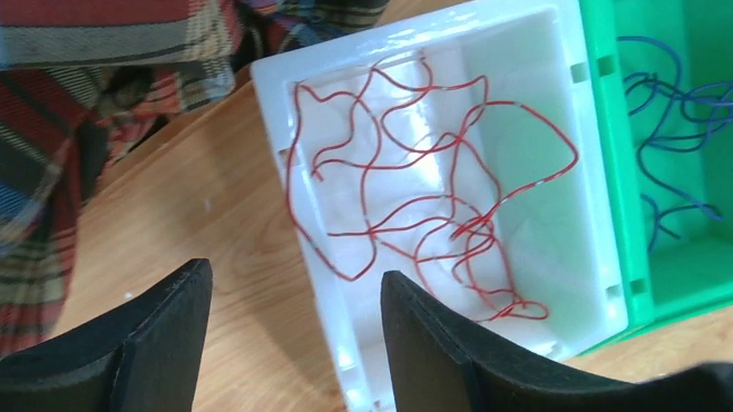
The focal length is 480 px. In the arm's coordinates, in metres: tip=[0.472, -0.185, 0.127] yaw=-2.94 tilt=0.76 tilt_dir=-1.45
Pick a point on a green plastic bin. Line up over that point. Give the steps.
Green plastic bin: at (703, 10)
Going straight down, the gripper lands at: (281, 225)
Error right in the picture ≈ 0.208 m
Error up in the picture ≈ 0.112 m
Picture right, in the arm's axes = (cos(yaw), sin(yaw)) = (cos(-2.94), sin(-2.94)) = (-0.980, -0.200)
Picture up, in the arm's axes = (-sin(yaw), cos(yaw)) = (0.200, -0.980)
Move = error right · picture right + error up · picture up = 0.208 · (-0.980, -0.200) + 0.112 · (0.200, -0.980) = (-0.181, -0.151) m
Target = tip + move = (0.472, -0.185) + (-0.181, -0.151) = (0.291, -0.336) m
Length of the move = √((-0.181)² + (-0.151)²) = 0.236 m
Lined up to begin with (within 0.02 m)? 0.236 ≥ 0.02, so no
